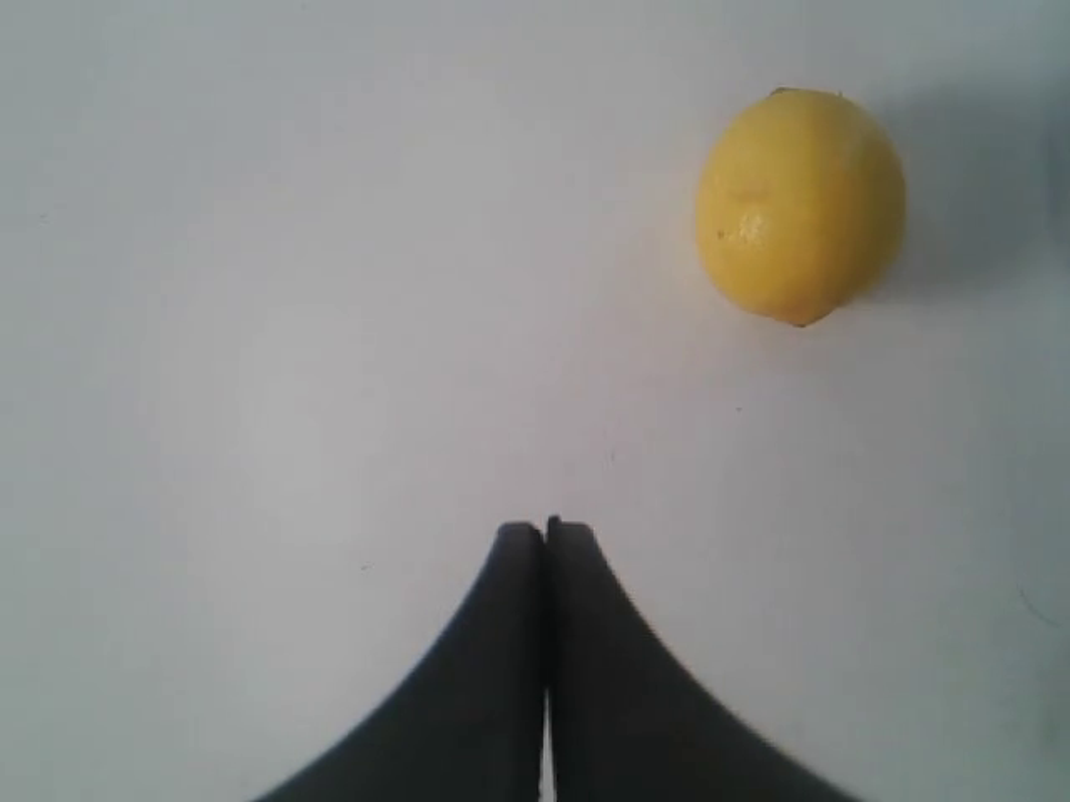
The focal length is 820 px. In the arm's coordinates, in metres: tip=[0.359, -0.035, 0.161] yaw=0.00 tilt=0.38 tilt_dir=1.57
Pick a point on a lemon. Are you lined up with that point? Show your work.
Lemon: at (799, 204)
Where the gripper would land: (536, 473)
Gap right in the image ~ 0.068 m
Gap up in the image ~ 0.076 m
Image right, in the arm's axes = (cos(yaw), sin(yaw)) = (cos(0.00), sin(0.00)) = (1.000, 0.000)
Image up, in the arm's axes = (-sin(yaw), cos(yaw)) = (0.000, 1.000)
Move = gap right * image right + gap up * image up = 0.068 * (1.000, 0.000) + 0.076 * (0.000, 1.000) = (0.068, 0.076) m
Target = tip + move = (0.359, -0.035) + (0.068, 0.076) = (0.427, 0.041) m
Length of the move = sqrt(0.068**2 + 0.076**2) = 0.102 m
Lined up (within 0.02 m)? 0.102 >= 0.02, so no
